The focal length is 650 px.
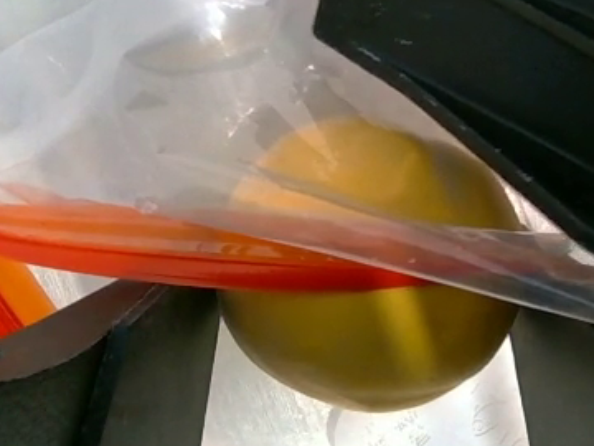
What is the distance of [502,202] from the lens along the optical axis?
11.8 cm

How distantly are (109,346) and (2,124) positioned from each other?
0.077 metres

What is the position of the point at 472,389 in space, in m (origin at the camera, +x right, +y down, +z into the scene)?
(0.049, 0.046, 0.180)

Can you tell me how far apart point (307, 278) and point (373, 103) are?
59 millimetres

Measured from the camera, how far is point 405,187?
4.41 inches

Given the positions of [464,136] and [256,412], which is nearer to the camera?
[464,136]

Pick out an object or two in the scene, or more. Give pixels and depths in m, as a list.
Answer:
- fake food (352,311): 0.109 m

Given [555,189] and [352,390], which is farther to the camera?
[352,390]

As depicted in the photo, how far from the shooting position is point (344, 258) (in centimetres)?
10.8

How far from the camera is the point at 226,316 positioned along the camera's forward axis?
124mm

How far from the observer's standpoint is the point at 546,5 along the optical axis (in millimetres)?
89

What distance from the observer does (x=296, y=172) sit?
11.8 cm

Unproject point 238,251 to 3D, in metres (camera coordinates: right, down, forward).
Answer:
(-0.010, 0.005, 0.112)

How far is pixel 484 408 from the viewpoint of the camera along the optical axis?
0.597ft

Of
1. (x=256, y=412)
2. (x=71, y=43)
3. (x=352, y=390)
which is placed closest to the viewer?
(x=352, y=390)

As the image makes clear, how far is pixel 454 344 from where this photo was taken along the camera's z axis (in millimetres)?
110
